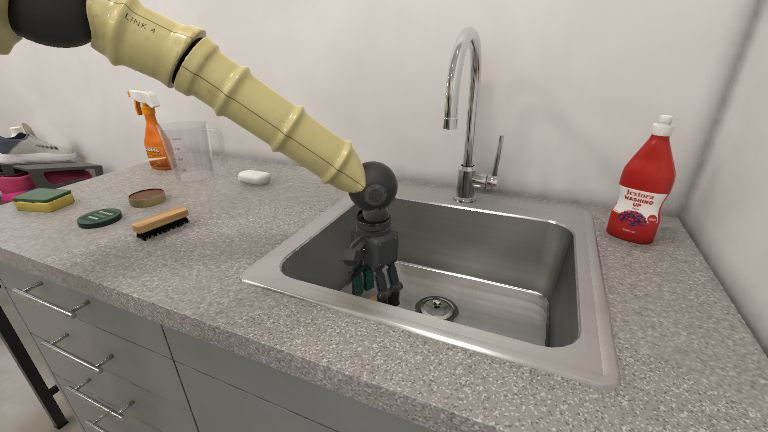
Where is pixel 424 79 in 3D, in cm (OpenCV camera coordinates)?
(9.5, -32.1, 86.3)

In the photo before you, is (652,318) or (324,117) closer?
(652,318)

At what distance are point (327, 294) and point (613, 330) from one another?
1.272 feet

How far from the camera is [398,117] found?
3.041ft

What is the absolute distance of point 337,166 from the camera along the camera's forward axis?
0.570 metres

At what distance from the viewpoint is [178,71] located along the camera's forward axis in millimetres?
482

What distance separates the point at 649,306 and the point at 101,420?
132.0 cm

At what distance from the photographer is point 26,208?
0.832m

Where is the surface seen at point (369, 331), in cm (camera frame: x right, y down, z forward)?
(-1.9, 15.0, 47.8)

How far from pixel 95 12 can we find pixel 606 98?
0.841 metres

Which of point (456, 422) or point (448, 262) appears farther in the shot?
point (448, 262)

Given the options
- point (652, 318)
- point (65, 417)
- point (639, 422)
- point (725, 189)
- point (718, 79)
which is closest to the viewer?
point (639, 422)

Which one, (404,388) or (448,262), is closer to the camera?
(404,388)

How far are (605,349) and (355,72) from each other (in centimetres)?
78.8

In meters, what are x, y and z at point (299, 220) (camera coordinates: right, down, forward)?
(-0.179, 0.010, 0.777)

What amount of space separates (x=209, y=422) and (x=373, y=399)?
492mm

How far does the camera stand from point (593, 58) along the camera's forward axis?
0.717 m

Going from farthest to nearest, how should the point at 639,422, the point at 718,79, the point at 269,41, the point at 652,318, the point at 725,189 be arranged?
the point at 269,41 > the point at 718,79 > the point at 725,189 > the point at 652,318 > the point at 639,422

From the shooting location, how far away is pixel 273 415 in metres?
0.607

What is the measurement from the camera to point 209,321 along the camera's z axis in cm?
49.9

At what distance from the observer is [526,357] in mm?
430

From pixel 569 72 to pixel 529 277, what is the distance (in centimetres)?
43.6

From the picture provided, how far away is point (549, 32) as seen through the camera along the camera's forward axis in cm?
72.9
